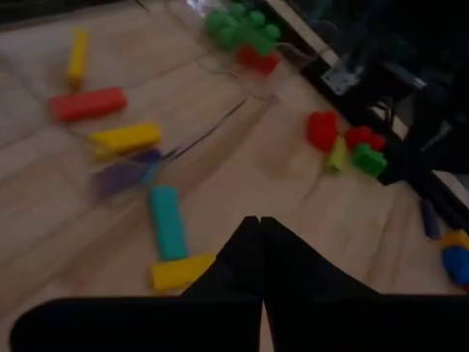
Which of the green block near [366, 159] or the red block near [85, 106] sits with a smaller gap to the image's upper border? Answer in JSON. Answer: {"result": "the red block"}
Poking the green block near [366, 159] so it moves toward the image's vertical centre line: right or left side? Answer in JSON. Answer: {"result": "right"}
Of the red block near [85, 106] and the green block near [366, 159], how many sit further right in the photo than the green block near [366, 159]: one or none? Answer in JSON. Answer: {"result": "none"}
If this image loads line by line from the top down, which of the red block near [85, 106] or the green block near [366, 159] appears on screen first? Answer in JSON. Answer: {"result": "the red block"}
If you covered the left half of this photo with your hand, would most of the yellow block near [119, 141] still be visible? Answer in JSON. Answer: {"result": "no"}
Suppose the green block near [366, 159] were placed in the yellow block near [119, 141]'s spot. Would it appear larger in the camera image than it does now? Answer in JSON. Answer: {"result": "yes"}
